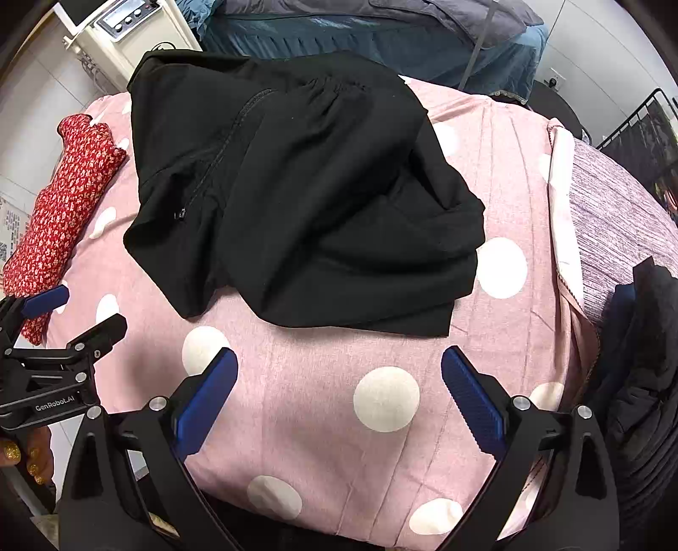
Please tell me the depth of the sheet at (296,424) as seen from the camera. Tell me briefly. -> From the lens, the sheet at (296,424) is about 328mm away.
Which one is closer to the lens, the spot at pixel (145,393) or the spot at pixel (315,114), in this image? Answer in a sentence. -> Looking at the spot at pixel (145,393) and the spot at pixel (315,114), the camera sits closer to the spot at pixel (315,114).
Compute the depth of the spot at pixel (495,255) in camera coordinates. Answer in a sentence. -> From the viewpoint of this photo, the spot at pixel (495,255) is 300mm away.
Need to know the nearer one: the spot at pixel (137,277) or the spot at pixel (442,407). Answer in a sentence. -> Between the spot at pixel (137,277) and the spot at pixel (442,407), the lens is nearest to the spot at pixel (442,407).
Guess how far the spot at pixel (293,449) is from the lens. Answer in a sentence. -> The camera sees the spot at pixel (293,449) at a depth of 319mm.
Work out how far the spot at pixel (529,196) is from the camera's viewpoint. Tell me briefly. -> The spot at pixel (529,196) is at a depth of 279mm.
how far the sheet at (296,424) from the spot at pixel (529,196)
Answer in a sentence. -> The sheet at (296,424) and the spot at pixel (529,196) are 457mm apart.
